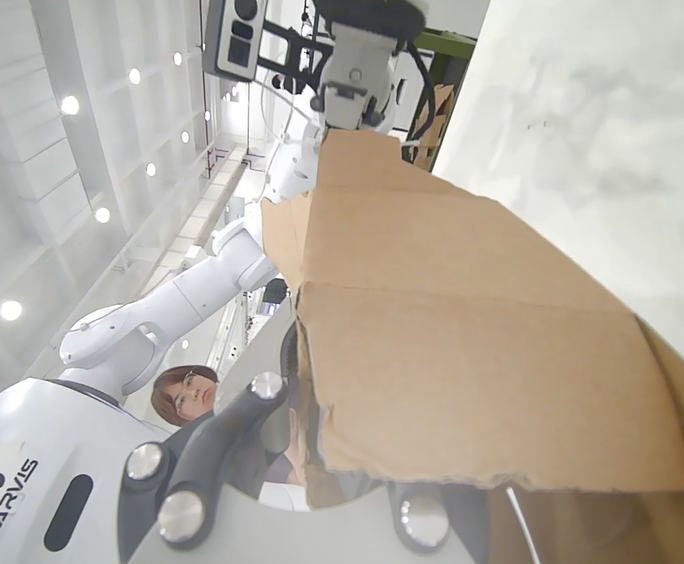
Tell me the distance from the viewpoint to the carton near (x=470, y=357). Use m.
0.066

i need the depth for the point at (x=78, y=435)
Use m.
0.316

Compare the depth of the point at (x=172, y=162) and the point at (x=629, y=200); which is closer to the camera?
point at (x=629, y=200)

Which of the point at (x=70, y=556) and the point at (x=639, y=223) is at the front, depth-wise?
point at (x=639, y=223)

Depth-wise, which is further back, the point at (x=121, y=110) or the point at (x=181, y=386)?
point at (x=121, y=110)

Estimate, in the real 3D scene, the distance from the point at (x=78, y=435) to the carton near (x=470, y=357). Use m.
0.434

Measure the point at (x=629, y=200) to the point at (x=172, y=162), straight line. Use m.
7.369

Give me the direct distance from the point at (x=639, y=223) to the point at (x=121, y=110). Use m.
6.367

